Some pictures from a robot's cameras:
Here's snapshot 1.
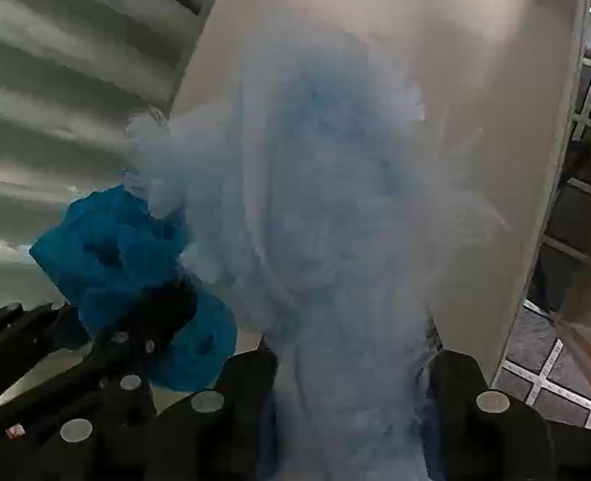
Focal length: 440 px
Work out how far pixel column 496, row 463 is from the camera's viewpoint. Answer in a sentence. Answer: Along the camera's viewing axis, pixel column 496, row 463 is 6 centimeters out.
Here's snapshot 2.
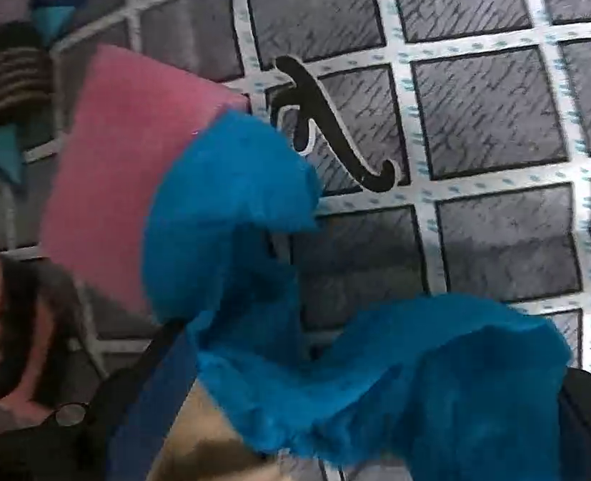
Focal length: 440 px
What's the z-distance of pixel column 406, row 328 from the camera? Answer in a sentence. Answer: The range from the camera to pixel column 406, row 328 is 10 centimeters.
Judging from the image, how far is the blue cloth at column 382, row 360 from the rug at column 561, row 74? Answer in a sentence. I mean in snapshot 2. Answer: The straight-line distance between the blue cloth at column 382, row 360 and the rug at column 561, row 74 is 9 centimeters.
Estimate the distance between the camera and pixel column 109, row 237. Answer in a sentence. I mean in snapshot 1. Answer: The z-distance from the camera to pixel column 109, row 237 is 18 centimeters.
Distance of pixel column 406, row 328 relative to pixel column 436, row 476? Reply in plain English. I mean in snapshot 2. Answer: Straight-line distance, pixel column 436, row 476 to pixel column 406, row 328: 4 centimeters.
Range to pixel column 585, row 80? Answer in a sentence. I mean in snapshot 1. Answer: The distance from the camera to pixel column 585, row 80 comes out to 23 centimeters.
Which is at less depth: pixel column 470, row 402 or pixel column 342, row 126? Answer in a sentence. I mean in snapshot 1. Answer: Comparing pixel column 470, row 402 and pixel column 342, row 126, the smaller distance from the camera belongs to pixel column 470, row 402.
